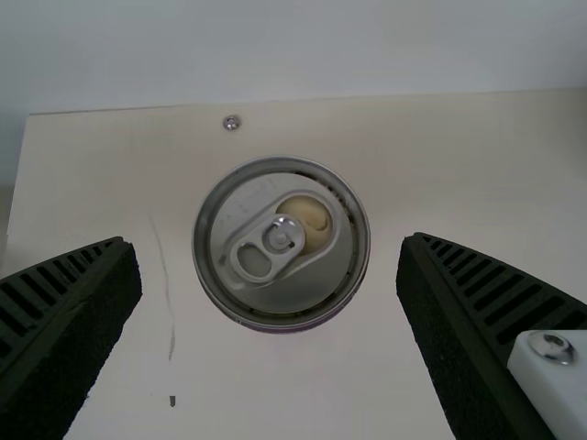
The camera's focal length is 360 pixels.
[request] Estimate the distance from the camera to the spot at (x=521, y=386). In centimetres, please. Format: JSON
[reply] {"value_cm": 6.2}
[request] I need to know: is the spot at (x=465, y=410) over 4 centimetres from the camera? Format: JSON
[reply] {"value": true}
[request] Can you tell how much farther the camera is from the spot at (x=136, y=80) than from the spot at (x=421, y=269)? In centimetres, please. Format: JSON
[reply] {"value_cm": 16.0}
